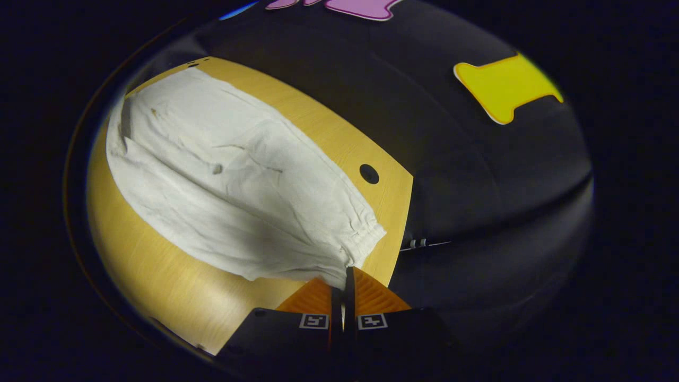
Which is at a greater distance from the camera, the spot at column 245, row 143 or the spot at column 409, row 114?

The spot at column 409, row 114

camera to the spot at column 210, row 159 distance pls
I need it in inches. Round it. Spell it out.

Eight inches

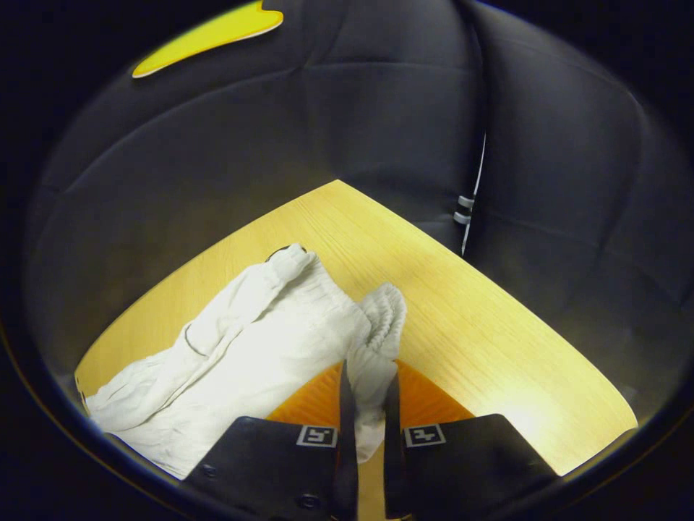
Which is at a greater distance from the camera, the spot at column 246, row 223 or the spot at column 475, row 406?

The spot at column 246, row 223

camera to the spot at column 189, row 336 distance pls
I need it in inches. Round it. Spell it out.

Seven inches

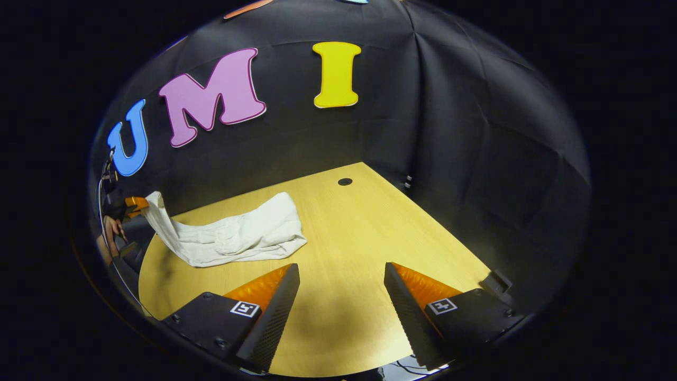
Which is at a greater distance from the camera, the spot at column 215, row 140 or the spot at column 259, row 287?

The spot at column 215, row 140

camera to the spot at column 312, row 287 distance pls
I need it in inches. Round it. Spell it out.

Twelve inches

